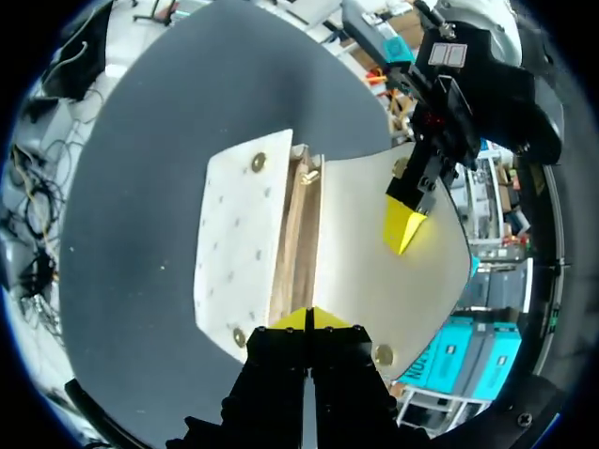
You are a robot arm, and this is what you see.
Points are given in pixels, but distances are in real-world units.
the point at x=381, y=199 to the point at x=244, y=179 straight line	121 mm
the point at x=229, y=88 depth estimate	242 mm
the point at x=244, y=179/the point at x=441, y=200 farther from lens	The point at x=244, y=179
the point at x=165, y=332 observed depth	171 mm
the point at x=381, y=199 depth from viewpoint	149 mm
